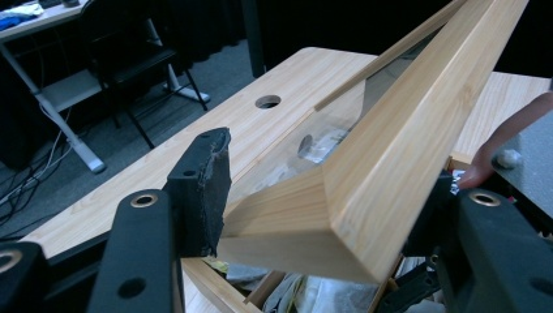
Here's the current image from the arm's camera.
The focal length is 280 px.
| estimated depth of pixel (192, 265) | 8.6 in. |
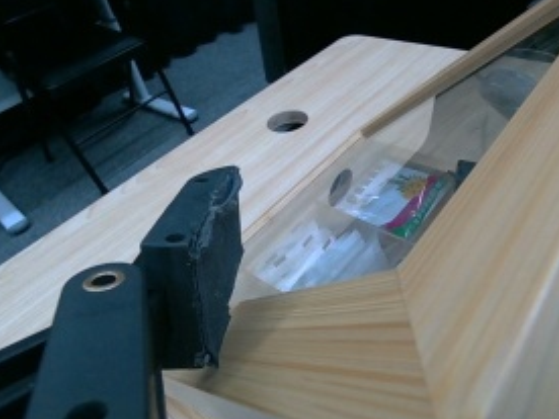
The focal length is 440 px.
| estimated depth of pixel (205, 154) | 19.8 in. |
